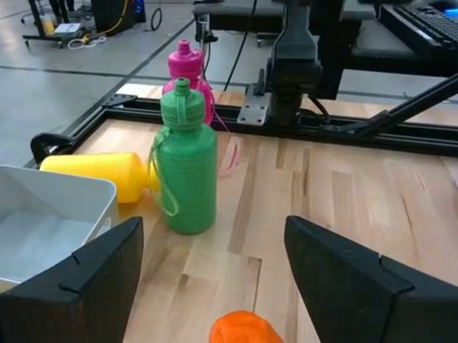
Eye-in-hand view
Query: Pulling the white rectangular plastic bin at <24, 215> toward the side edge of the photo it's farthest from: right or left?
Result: right
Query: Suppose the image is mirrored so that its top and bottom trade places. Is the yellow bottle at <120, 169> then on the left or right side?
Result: left
